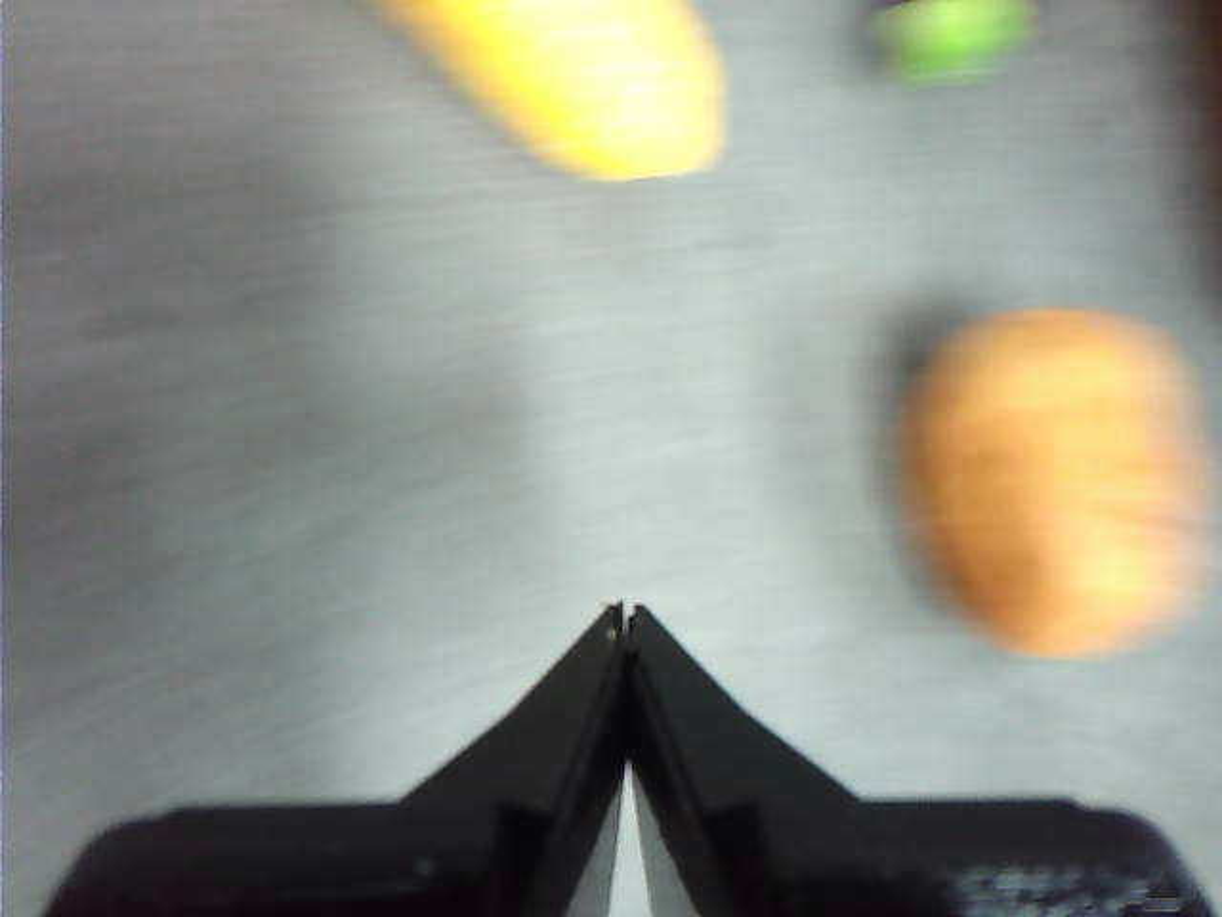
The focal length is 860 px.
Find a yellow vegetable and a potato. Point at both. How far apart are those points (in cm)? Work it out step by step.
Yellow vegetable: pixel (573, 77), depth ≈ 19.2 cm
Potato: pixel (1060, 478), depth ≈ 21.1 cm
Offset in the image plane ≈ 14.7 cm
Depth offset = 21.1 − 19.2 = 1.9 cm
Distance = √(offset in the image plane² + depth offset²) = √(14.7² + 1.9²) = 14.8 cm
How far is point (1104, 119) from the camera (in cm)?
29.9
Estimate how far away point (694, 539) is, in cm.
22.1
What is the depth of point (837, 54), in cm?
26.0
